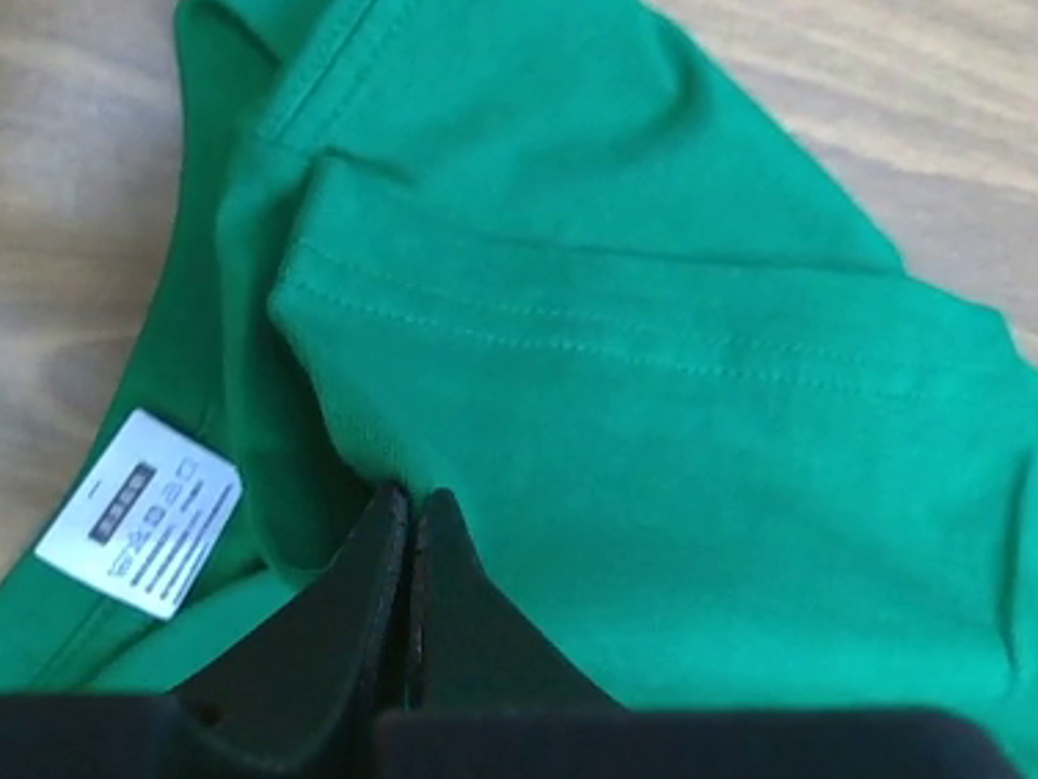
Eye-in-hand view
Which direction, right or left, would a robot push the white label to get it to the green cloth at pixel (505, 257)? right
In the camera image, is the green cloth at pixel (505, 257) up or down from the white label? up
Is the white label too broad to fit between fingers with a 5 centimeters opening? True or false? False.
